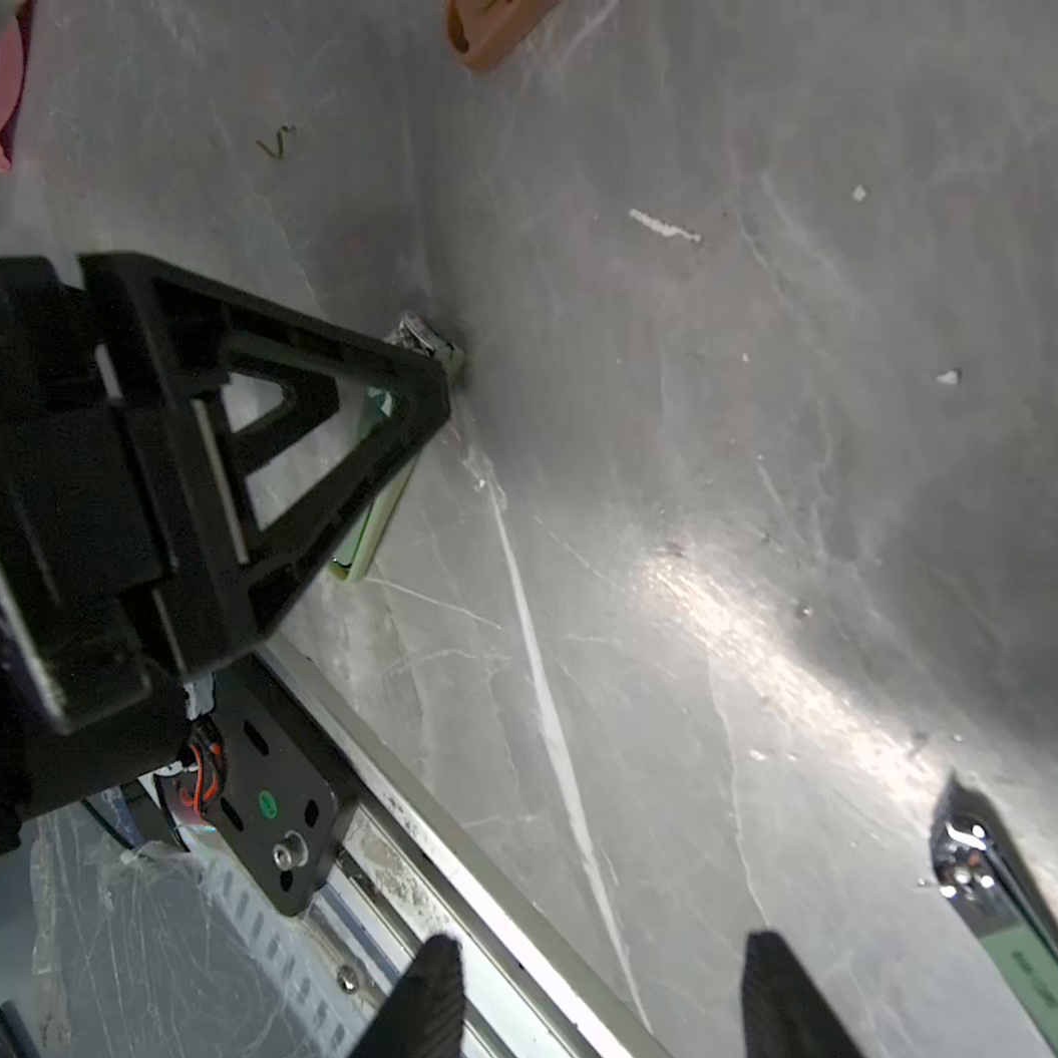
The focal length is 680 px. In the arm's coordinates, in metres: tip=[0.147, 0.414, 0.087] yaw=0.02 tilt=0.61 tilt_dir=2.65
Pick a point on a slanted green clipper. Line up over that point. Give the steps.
Slanted green clipper: at (984, 879)
Where the gripper would land: (742, 770)
Gap right in the picture ≈ 0.050 m
Gap up in the picture ≈ -0.010 m
Picture right, in the arm's axes = (cos(yaw), sin(yaw)) = (cos(0.02), sin(0.02)) = (1.000, 0.020)
Picture up, in the arm's axes = (-sin(yaw), cos(yaw)) = (-0.020, 1.000)
Move = gap right · picture right + gap up · picture up = 0.050 · (1.000, 0.020) + (-0.010) · (-0.020, 1.000) = (0.050, -0.009) m
Target = tip + move = (0.147, 0.414) + (0.050, -0.009) = (0.197, 0.405) m
Length of the move = √(0.050² + (-0.009)²) = 0.051 m
Lined up before the move (within 0.02 m)? 0.051 ≥ 0.02, so no
